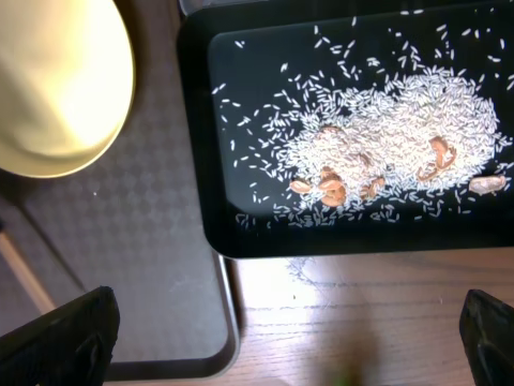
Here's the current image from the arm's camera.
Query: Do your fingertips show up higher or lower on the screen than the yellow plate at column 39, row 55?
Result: lower
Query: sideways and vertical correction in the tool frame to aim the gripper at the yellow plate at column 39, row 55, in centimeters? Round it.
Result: left 21, up 6
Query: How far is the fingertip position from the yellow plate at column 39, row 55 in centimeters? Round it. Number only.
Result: 32
